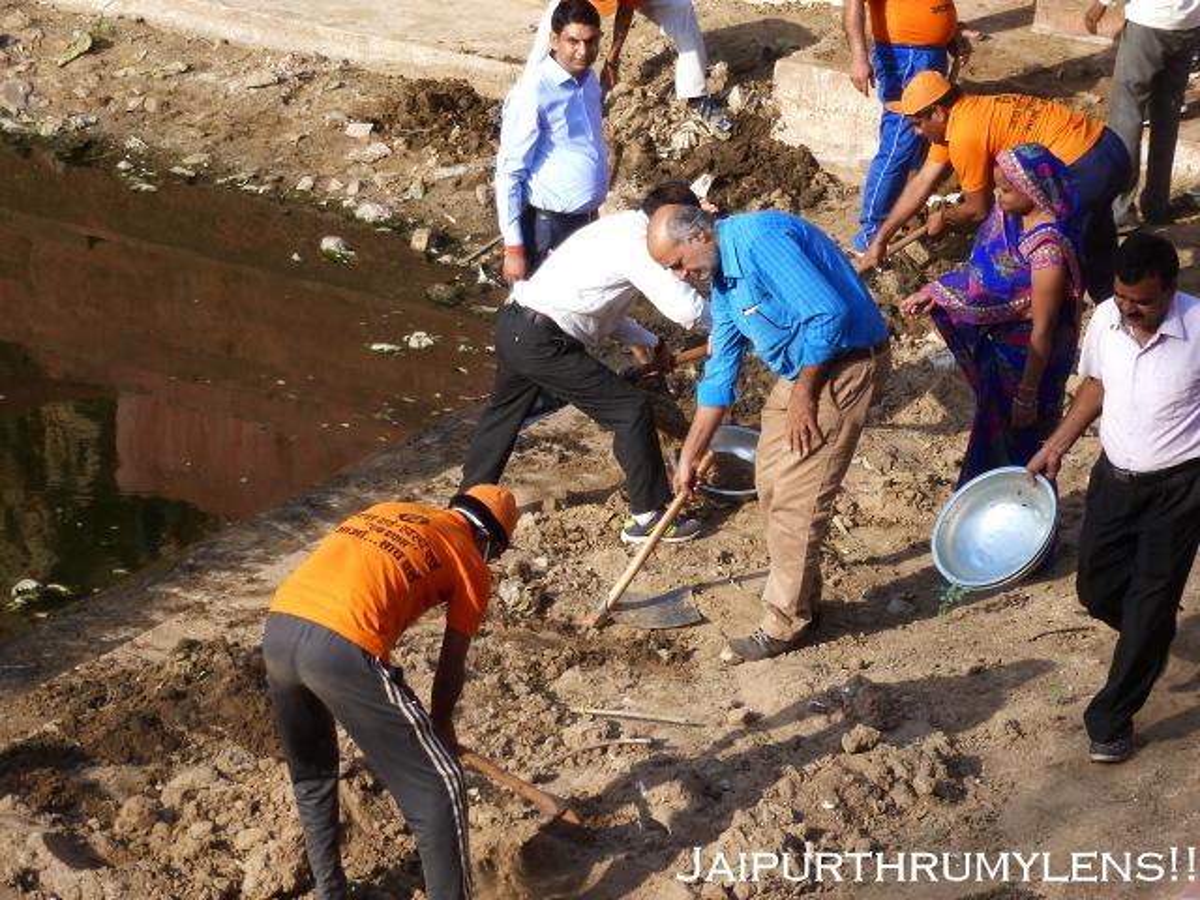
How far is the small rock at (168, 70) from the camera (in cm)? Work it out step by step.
Edge pixels: (151, 74), (188, 65)
Actual span ≈ 16.1 cm
Span in pixels = √((188 − 151)² + (74 − 65)²) = 38 px
Focal length ≈ 4530 px
Depth = focal length × actual span ÷ span in pixels = 4530 × 16.1 ÷ 38 = 1919.3 cm
